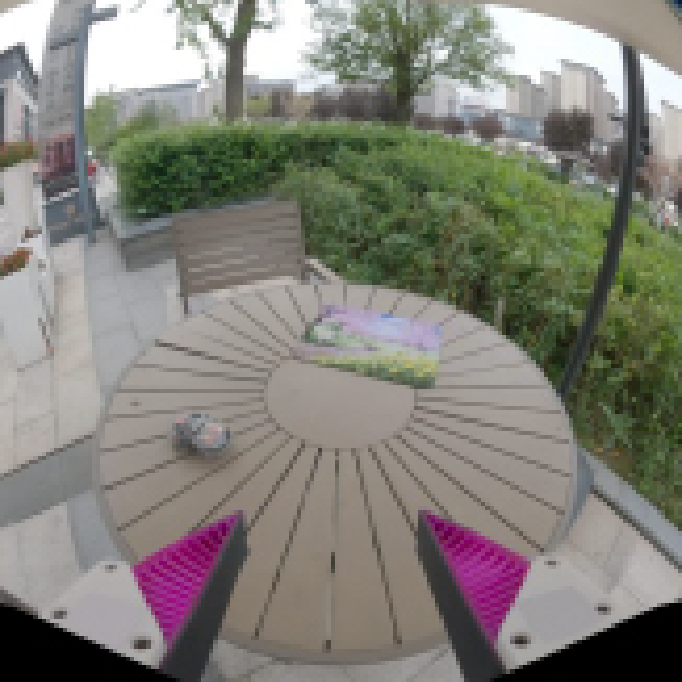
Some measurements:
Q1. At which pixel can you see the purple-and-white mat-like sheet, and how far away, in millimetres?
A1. (387, 332), 761 mm

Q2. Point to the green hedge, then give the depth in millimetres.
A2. (579, 269), 1511 mm

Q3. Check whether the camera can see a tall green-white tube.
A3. nope

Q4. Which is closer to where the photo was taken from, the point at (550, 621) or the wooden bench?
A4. The point at (550, 621), I think.

